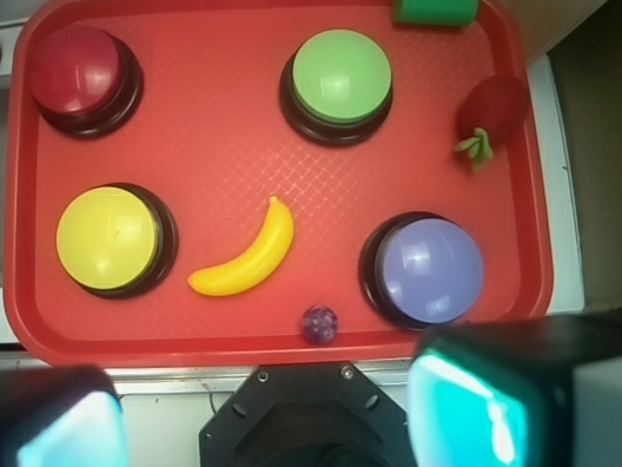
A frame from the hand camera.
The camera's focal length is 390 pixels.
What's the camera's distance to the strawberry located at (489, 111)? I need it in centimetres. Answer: 29.0 centimetres.
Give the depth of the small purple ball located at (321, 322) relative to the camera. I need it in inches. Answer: I'd say 10.8 inches.
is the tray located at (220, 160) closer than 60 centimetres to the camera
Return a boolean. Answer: true
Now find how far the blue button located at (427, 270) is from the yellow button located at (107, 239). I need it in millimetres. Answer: I'd say 214 millimetres.
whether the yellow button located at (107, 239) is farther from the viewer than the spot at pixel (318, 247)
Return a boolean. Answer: false
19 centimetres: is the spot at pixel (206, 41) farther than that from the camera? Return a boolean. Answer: true
